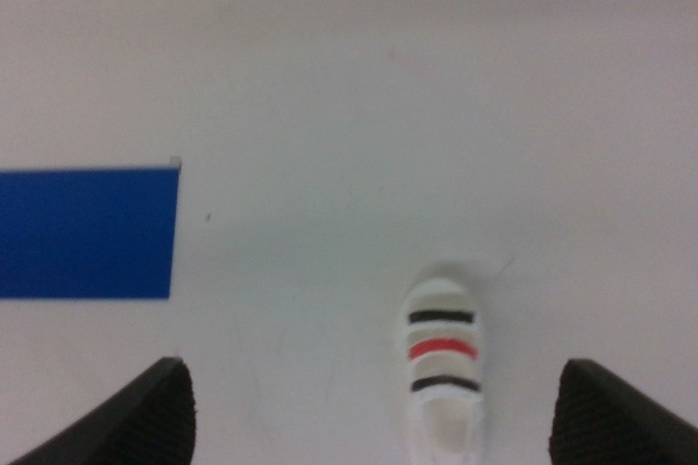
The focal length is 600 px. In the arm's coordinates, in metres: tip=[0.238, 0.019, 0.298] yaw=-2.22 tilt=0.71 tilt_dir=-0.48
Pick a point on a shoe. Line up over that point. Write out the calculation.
Shoe: pixel (444, 369)
Where the gripper would land: (415, 444)
Error right in the image: about 0.019 m
Error up in the image: about 0.043 m
Image right, in the arm's axes = (cos(yaw), sin(yaw)) = (cos(-2.22), sin(-2.22)) = (-0.605, -0.797)
Image up, in the arm's axes = (-sin(yaw), cos(yaw)) = (0.797, -0.605)
Move = error right * image right + error up * image up = 0.019 * (-0.605, -0.797) + 0.043 * (0.797, -0.605) = (0.023, -0.041) m
New position = tip + move = (0.238, 0.019) + (0.023, -0.041) = (0.261, -0.022) m
Length of the move = sqrt(0.023^2 + (-0.041)^2) = 0.047 m
Lined up before moving (within 0.02 m)? 0.047 >= 0.02, so no
